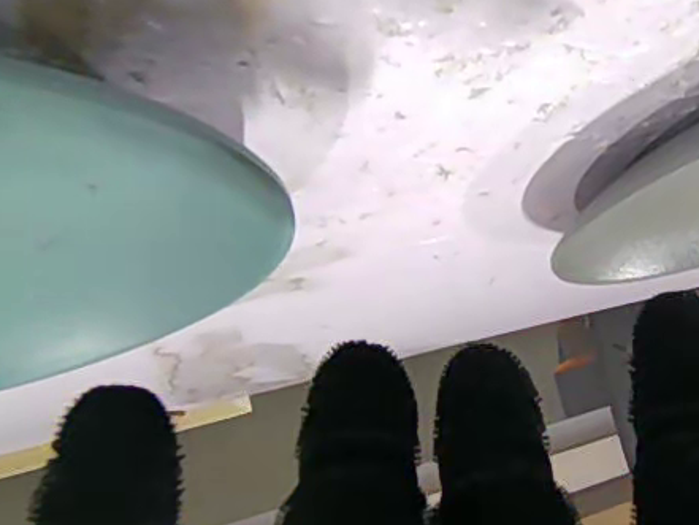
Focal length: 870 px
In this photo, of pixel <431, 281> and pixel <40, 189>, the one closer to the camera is pixel <40, 189>.
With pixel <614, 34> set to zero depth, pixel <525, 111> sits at 26 millimeters.
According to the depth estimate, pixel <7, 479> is 502 millimeters from the camera.
